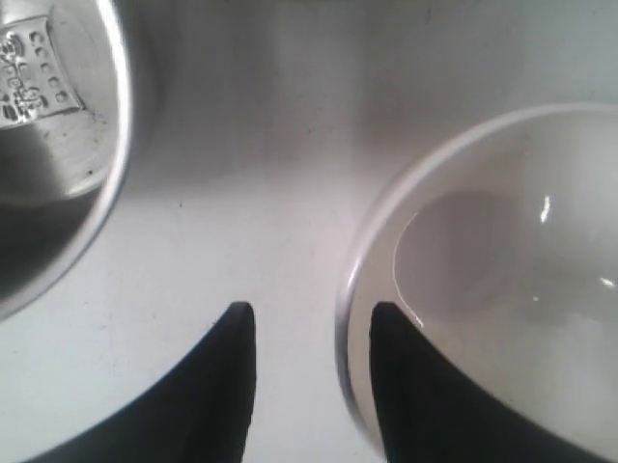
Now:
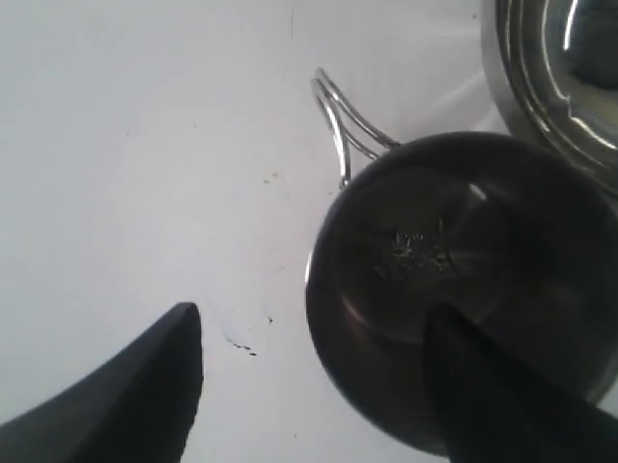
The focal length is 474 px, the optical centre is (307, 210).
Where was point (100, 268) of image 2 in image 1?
out of view
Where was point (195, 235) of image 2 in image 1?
out of view
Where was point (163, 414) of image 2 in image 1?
on the gripper
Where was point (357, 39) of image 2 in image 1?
out of view
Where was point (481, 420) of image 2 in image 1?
on the gripper
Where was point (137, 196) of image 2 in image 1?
out of view
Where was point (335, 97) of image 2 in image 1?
out of view
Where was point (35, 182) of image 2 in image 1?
out of view
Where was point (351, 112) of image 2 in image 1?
out of view
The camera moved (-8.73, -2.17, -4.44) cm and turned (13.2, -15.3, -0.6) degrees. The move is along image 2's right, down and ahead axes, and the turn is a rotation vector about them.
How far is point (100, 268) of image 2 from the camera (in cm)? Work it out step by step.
Match in image 1: out of view, so can't triangulate
Estimated depth: about 21.8 cm
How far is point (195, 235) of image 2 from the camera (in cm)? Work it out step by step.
Match in image 1: out of view, so can't triangulate
Estimated depth: about 21.5 cm
